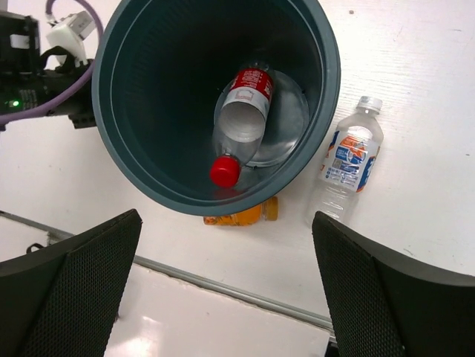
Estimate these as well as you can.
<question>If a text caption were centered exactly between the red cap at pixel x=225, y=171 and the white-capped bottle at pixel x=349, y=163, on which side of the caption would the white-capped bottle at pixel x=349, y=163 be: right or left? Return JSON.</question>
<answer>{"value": "right"}</answer>
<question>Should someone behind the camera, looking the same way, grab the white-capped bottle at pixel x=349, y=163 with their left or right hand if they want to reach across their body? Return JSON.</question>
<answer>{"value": "left"}</answer>
